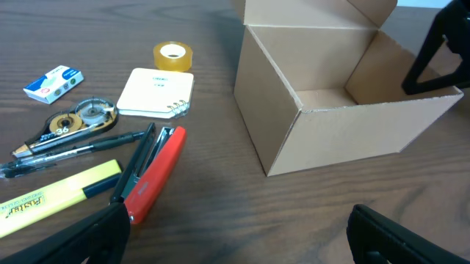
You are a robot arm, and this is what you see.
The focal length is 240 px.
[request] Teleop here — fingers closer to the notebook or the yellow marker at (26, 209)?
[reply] Pretty sure it's the yellow marker.
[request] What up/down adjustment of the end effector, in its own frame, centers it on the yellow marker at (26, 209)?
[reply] Move the gripper 6.4 cm down.
